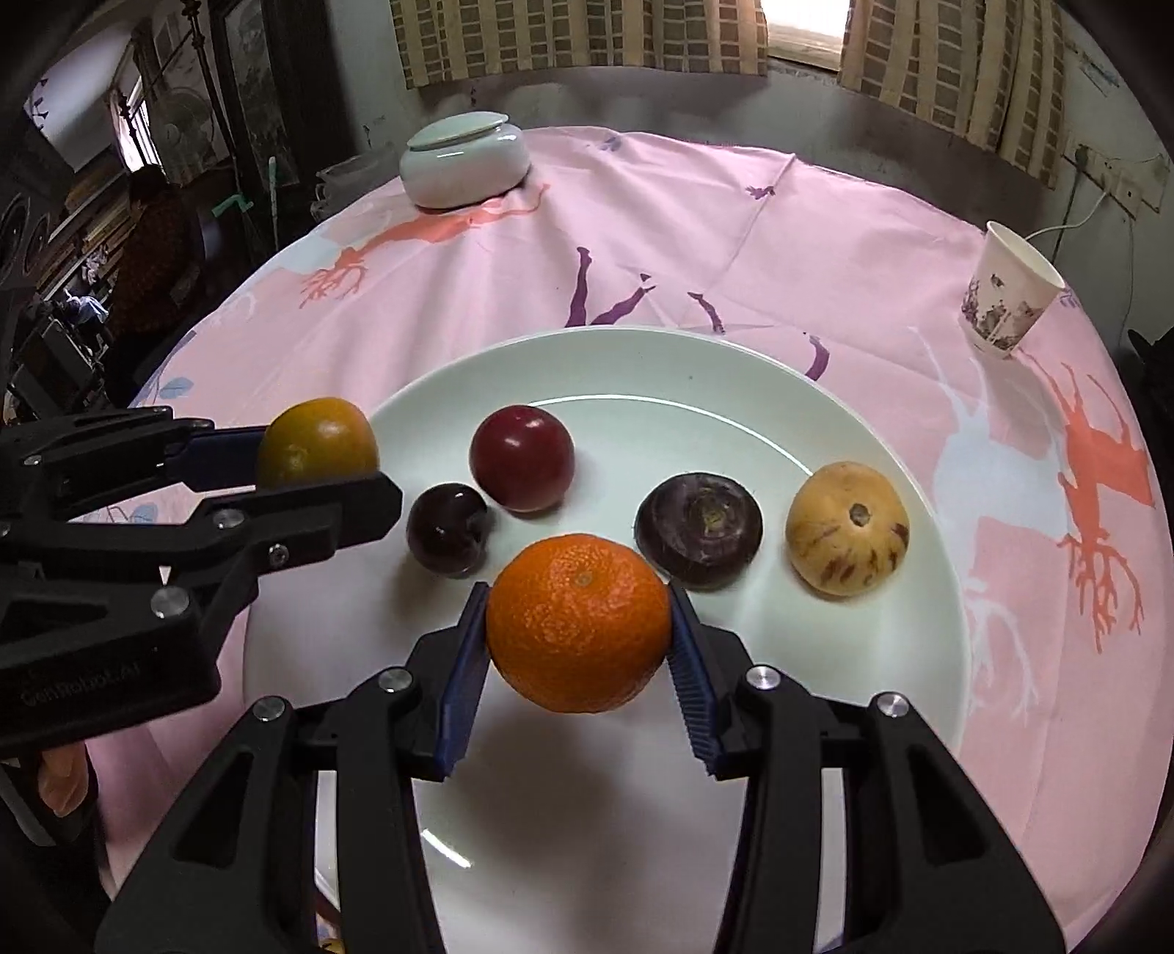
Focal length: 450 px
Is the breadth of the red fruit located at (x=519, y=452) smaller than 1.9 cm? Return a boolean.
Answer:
false
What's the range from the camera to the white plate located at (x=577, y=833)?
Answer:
11.1 cm
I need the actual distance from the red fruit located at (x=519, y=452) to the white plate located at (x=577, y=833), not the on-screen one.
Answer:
13.0 cm
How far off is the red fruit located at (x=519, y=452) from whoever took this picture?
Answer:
15.3 cm
